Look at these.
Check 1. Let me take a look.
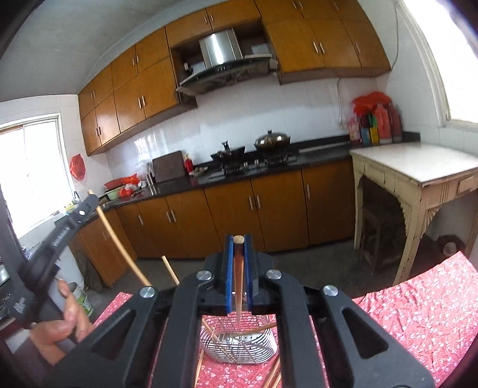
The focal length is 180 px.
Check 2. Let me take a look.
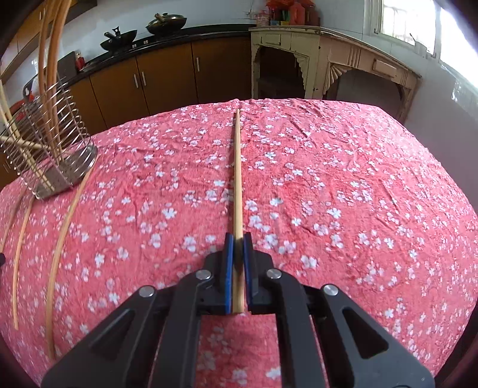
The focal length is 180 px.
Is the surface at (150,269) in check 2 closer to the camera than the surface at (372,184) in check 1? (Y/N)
Y
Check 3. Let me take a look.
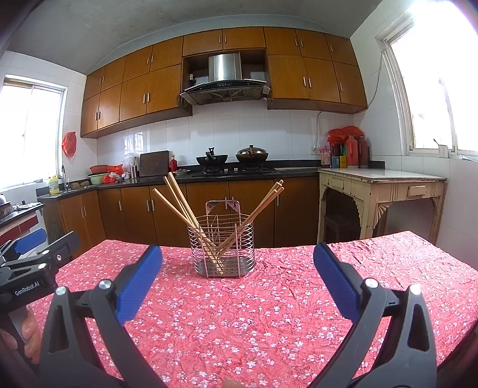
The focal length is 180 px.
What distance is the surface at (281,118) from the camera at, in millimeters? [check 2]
Around 248 millimeters
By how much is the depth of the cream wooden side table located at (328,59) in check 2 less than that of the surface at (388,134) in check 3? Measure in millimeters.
794 millimeters
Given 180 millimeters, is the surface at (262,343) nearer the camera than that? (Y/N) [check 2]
Y
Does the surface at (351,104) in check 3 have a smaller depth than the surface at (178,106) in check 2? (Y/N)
N
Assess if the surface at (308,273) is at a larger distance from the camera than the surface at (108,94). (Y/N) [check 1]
N
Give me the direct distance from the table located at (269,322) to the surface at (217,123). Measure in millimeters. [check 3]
Around 1979 millimeters
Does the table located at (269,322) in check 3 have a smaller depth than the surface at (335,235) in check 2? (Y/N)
N
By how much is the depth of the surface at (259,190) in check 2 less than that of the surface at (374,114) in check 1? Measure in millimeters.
974 millimeters
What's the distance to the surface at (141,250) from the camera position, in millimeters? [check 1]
Around 1776 millimeters
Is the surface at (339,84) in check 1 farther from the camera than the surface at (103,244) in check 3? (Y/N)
Y
